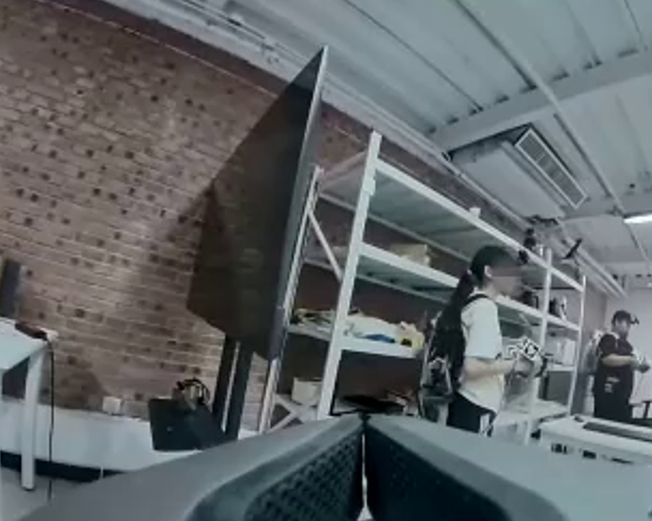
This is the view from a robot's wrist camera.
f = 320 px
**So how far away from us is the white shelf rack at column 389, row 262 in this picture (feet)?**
roughly 4.9 feet

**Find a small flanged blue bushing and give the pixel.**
No small flanged blue bushing in view, so I can't say.

